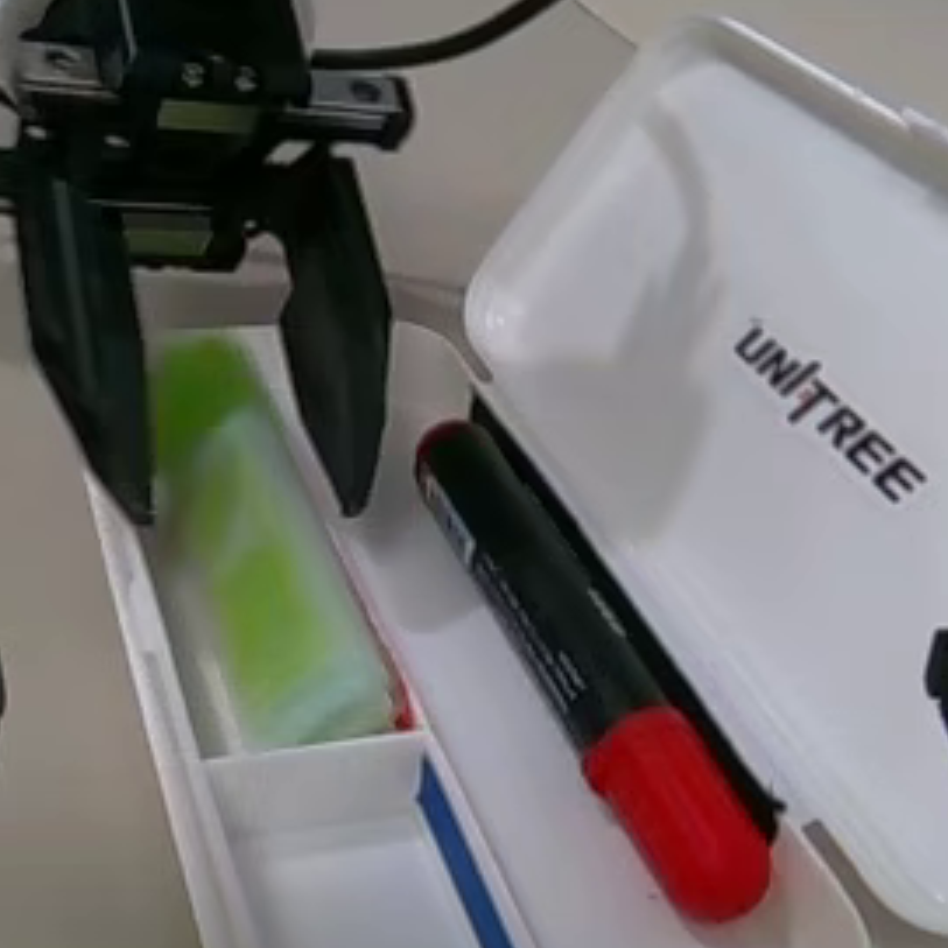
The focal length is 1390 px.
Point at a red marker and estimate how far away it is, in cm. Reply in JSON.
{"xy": [648, 760], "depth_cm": 21.0}
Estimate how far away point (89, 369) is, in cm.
24.1
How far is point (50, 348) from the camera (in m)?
0.25
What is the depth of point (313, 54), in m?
0.27
